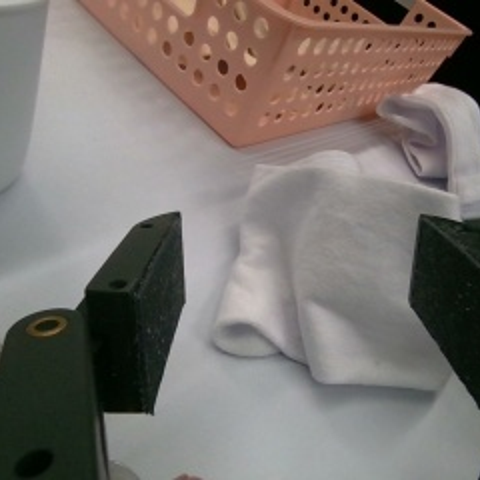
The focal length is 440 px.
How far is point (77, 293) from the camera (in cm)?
15.6
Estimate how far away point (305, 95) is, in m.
0.27
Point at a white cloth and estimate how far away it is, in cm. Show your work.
Pixel: (317, 307)
Endpoints: (324, 380), (375, 176)
Apparent size = √((375 - 324)² + (380 - 176)²) = 210 px
Physical size ≈ 8.0 cm
Distance = focal length · physical size / apparent size = 440 · 8.0 / 210 = 16.8 cm
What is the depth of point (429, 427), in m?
0.18
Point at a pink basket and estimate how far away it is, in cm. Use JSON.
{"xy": [281, 67], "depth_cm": 22.1}
